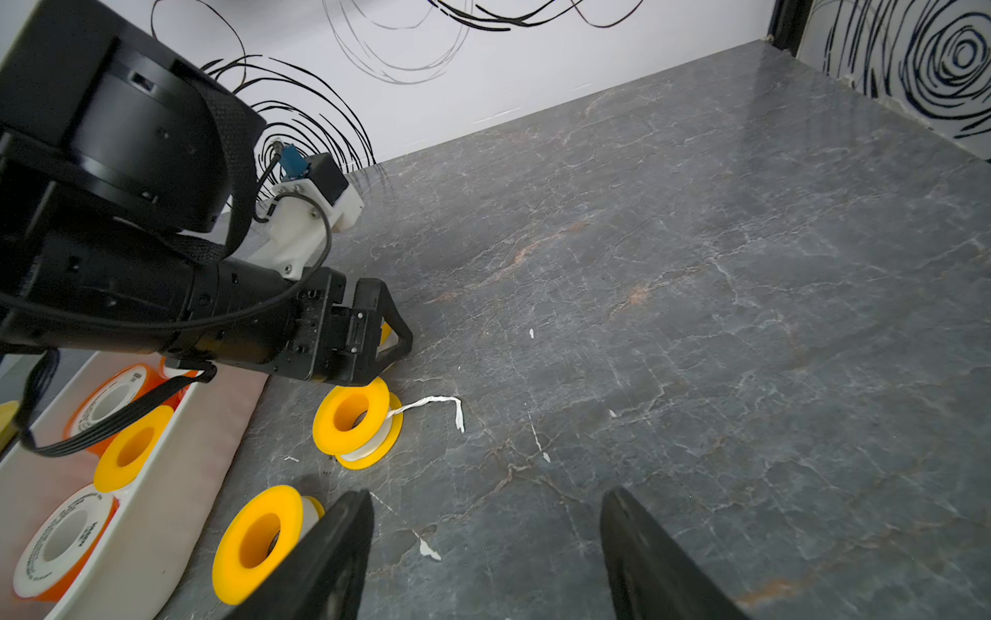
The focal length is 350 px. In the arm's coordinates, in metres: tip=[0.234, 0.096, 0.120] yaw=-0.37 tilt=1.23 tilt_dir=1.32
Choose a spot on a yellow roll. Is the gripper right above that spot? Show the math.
Yellow roll: at (266, 530)
Spot straight below the gripper: (559, 574)
Gap right in the image ≈ -0.180 m
Gap up in the image ≈ 0.024 m
Image right, in the arm's axes = (cos(yaw), sin(yaw)) = (cos(-0.37), sin(-0.37)) = (0.932, -0.362)
Image up, in the arm's axes = (-sin(yaw), cos(yaw)) = (0.362, 0.932)
Move = gap right × image right + gap up × image up = -0.180 × (0.932, -0.362) + 0.024 × (0.362, 0.932) = (-0.159, 0.088) m
Target = tip + move = (0.234, 0.096) + (-0.159, 0.088) = (0.075, 0.184) m
Length of the move = √((-0.159)² + 0.088²) = 0.182 m
Lined up (within 0.02 m)? 0.182 ≥ 0.02, so no
